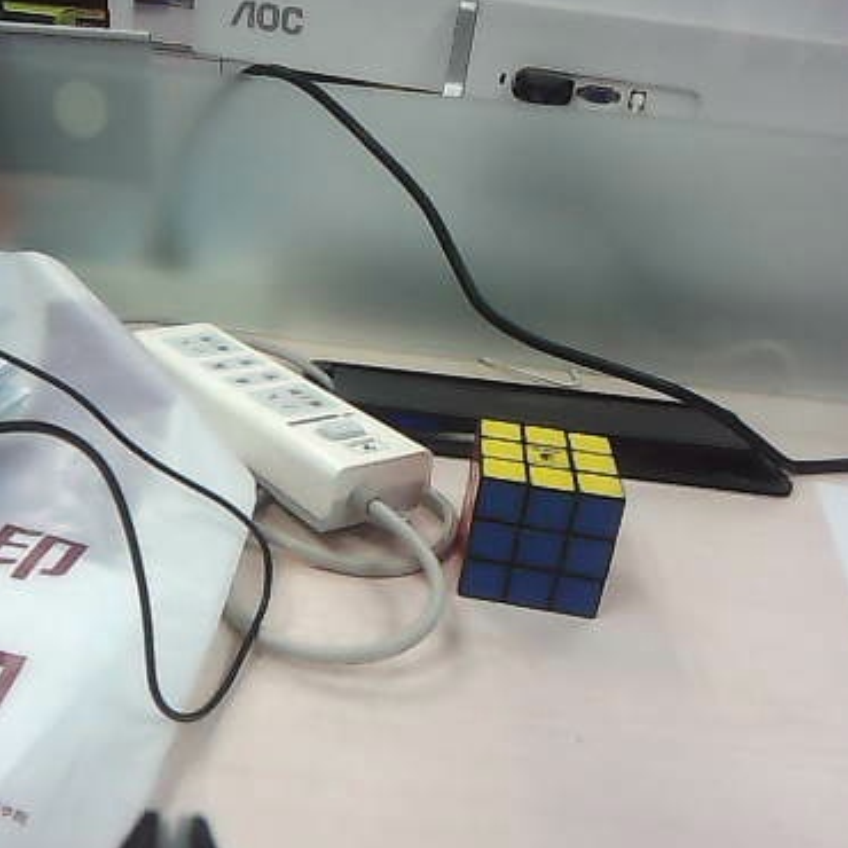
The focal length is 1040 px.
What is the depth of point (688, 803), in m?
0.343
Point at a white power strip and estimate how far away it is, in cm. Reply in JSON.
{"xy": [328, 459], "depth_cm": 44.6}
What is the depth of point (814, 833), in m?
0.336
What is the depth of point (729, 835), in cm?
33.2
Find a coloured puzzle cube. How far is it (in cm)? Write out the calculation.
Location: (553, 498)
Opposite edges: (532, 607), (556, 429)
Apparent size = sqrt((556 - 532)^2 + (607 - 429)^2) = 180 px
Actual size: about 7.8 cm
Depth = focal length * actual size / apparent size = 1040 * 7.8 / 180 = 45.1 cm
